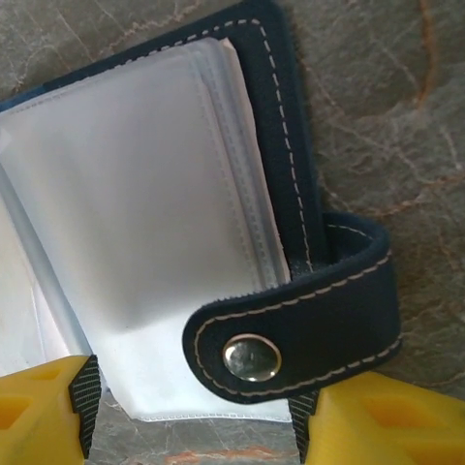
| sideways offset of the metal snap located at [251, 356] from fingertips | Right: 0.4 in |
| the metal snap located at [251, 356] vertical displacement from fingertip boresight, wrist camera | Up: 1.0 in |
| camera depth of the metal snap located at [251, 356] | 2.5 in |
